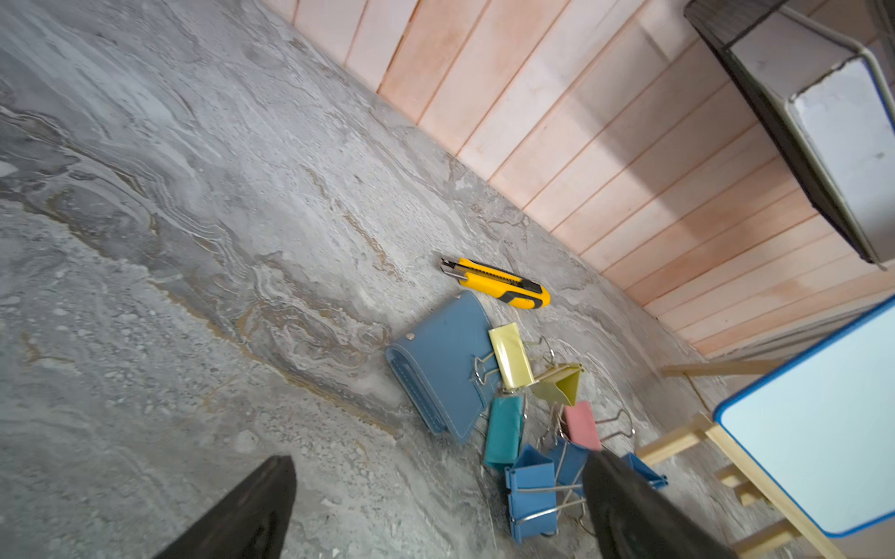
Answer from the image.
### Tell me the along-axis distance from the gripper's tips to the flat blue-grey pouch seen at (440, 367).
roughly 0.112m

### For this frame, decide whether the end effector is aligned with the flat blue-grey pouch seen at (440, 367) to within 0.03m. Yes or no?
no

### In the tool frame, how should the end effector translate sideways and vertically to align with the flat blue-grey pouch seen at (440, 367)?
right: 0.001m, down: 0.061m

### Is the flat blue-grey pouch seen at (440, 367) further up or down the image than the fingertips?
up

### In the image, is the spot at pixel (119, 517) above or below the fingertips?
below

